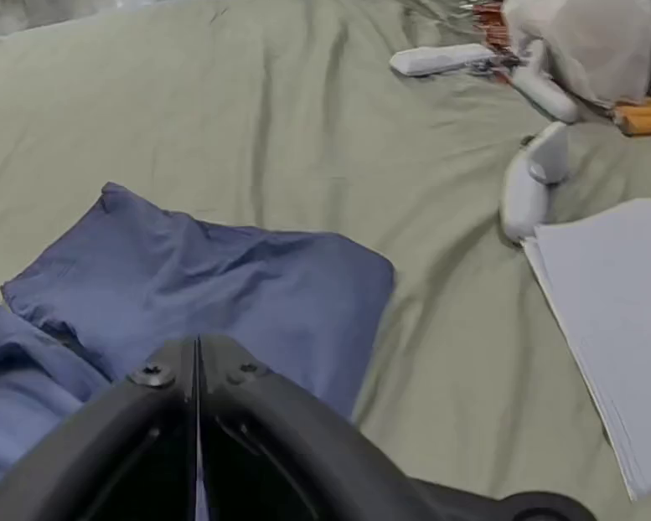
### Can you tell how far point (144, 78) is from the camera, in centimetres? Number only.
62.2

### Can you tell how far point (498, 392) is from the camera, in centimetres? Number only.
29.5

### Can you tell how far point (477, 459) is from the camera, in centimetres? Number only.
26.6

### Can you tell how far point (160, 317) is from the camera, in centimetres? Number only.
32.7

